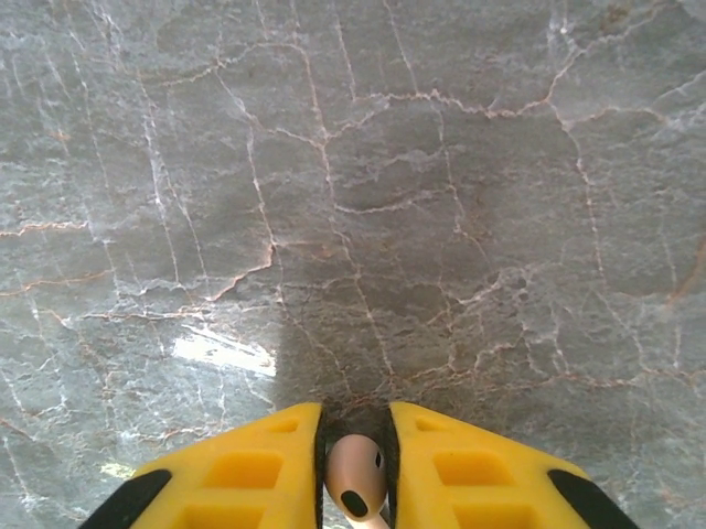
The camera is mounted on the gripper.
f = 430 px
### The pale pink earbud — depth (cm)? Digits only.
8.5

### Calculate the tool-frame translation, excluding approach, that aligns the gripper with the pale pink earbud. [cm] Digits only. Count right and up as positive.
0.0, -0.5

